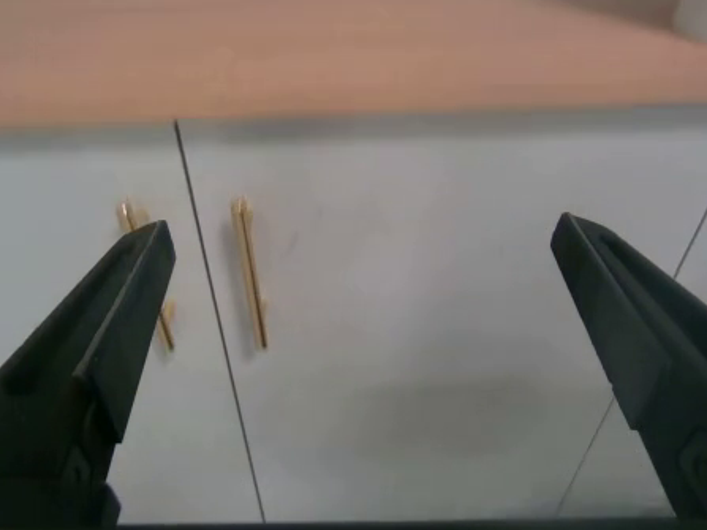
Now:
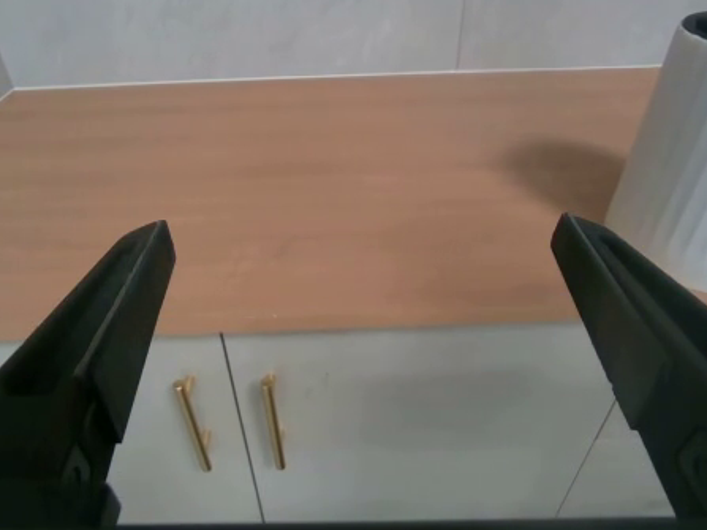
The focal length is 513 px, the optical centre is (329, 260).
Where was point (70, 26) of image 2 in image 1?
out of view
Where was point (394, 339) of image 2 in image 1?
[409, 128]
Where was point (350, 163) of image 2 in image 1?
[349, 5]
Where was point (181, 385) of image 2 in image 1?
[126, 208]
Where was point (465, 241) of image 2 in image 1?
[496, 44]
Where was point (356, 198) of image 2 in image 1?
[357, 23]
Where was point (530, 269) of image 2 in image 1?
[584, 59]
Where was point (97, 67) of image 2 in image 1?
out of view
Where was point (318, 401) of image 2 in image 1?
[308, 247]
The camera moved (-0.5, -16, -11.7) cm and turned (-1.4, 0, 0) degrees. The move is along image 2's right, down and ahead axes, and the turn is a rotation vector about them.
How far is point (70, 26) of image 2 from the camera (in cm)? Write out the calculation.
Match in image 1: out of view, so can't triangulate
Depth by eye ≈ 84.6 cm
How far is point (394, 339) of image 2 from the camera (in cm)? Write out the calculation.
Match in image 1: (409, 128)
Lens distortion: small
Without the rotation = (409, 128) rotated by (1.4, 0, 0) degrees = (410, 115)
Parallax in y = 115 - 339 = -224 px
Pixels from centre = 115 - 260 = -145 px
Depth = (focal length * move down - pixels from centre * move ahead) / parallax = (513 * (-16) - (-145) * (-11.7)) / (-224) = (-8208 - 1696.5) / (-224) = -9904.5 / (-224) = 44.2 cm
